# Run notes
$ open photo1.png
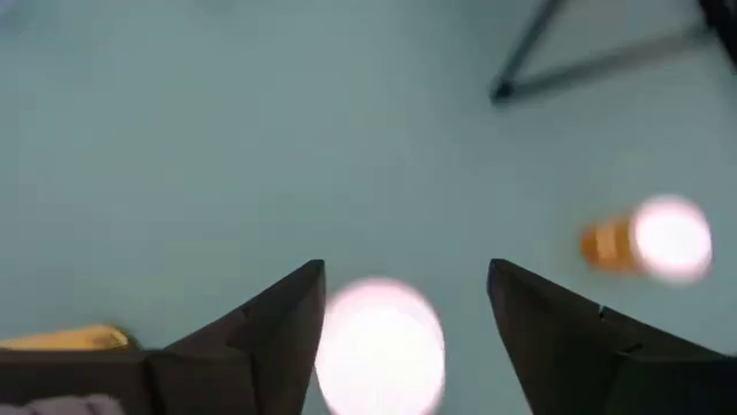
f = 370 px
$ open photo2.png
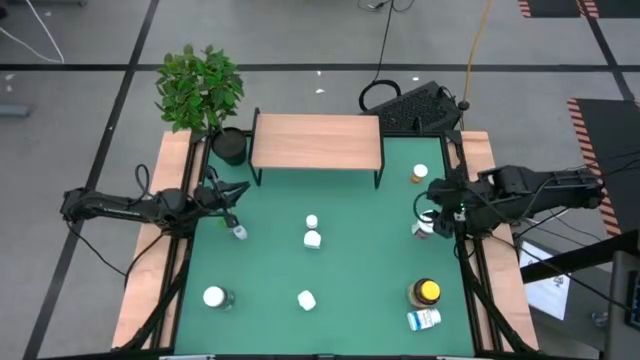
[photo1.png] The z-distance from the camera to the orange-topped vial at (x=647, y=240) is 8.8in.
